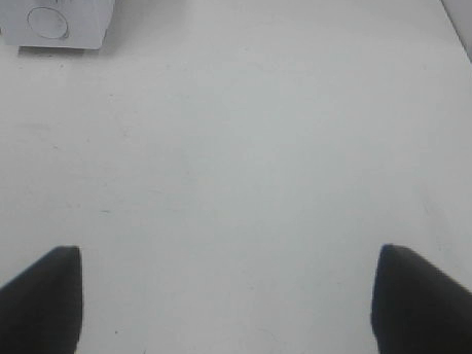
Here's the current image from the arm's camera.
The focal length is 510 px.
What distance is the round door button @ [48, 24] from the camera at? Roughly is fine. about 48 cm
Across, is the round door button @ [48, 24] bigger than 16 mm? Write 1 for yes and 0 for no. 1
